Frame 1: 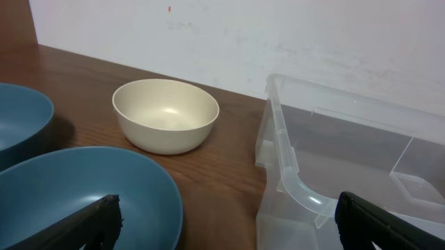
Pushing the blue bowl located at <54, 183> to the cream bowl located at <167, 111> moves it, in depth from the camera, farther
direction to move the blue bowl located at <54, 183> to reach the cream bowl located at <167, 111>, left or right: right
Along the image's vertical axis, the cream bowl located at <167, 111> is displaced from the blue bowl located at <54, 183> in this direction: up.
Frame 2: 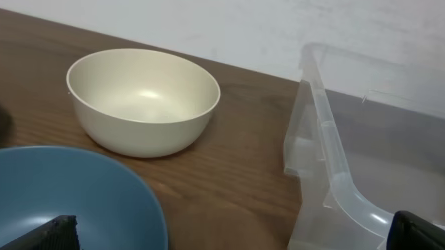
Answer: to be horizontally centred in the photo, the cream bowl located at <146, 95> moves right.
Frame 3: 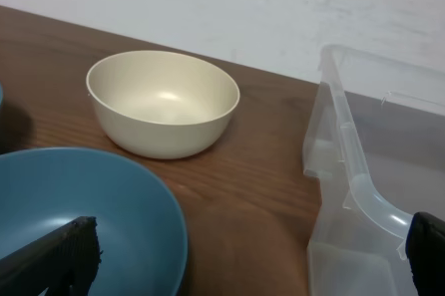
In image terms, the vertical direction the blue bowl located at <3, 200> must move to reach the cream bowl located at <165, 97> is up.
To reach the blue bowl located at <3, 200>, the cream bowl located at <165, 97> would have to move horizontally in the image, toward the left.
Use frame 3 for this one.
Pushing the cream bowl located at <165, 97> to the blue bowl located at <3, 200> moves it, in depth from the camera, closer
